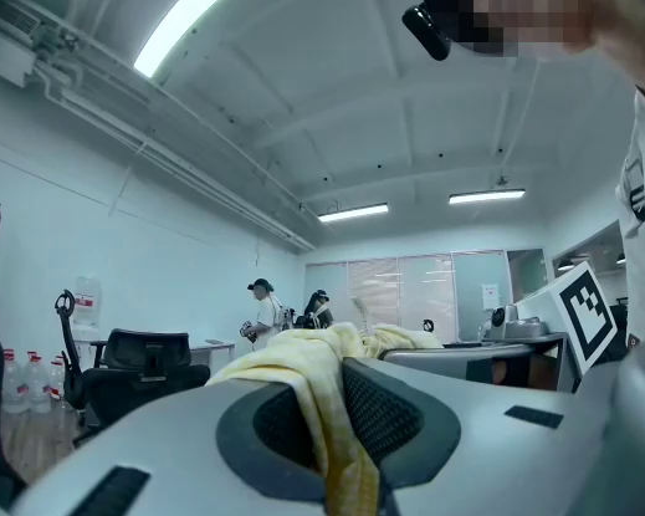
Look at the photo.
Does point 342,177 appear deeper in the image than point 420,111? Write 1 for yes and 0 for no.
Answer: 1
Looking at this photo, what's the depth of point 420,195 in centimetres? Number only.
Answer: 339
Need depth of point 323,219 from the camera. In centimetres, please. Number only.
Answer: 313
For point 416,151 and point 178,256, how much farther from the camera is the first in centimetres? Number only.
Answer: 45
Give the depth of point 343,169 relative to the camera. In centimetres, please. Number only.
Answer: 312
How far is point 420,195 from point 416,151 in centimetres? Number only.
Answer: 107
